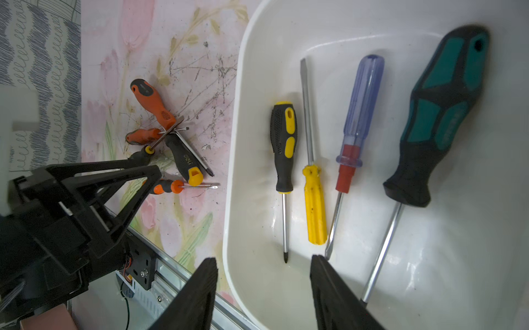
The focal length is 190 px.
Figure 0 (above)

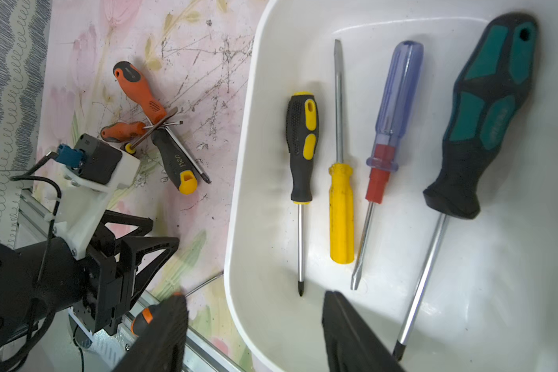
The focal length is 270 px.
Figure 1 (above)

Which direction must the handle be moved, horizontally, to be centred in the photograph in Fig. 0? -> left
